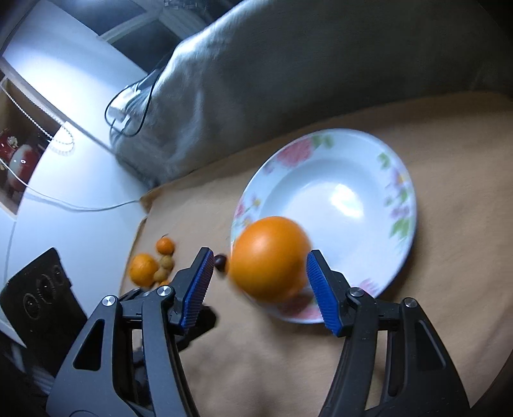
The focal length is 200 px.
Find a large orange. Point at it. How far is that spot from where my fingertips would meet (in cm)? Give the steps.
Where the fingertips would meet: pixel (259, 257), depth ≈ 12.9 cm
Large orange: pixel (268, 262), depth ≈ 12.2 cm
Forward = object depth − fingertip depth = 12.2 − 12.9 = -0.7 cm
Right of the fingertips ≈ 0.6 cm
Down from the fingertips ≈ 0.1 cm
Total distance = √(forward² + right² + down²) = √((-0.7)² + 0.6² + 0.1²) = 0.9 cm
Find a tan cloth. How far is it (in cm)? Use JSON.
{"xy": [257, 365], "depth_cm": 14.5}
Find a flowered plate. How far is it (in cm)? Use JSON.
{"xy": [340, 183], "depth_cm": 18.4}
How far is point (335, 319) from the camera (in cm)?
6.4
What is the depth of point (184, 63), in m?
0.19
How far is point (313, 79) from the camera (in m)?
0.18
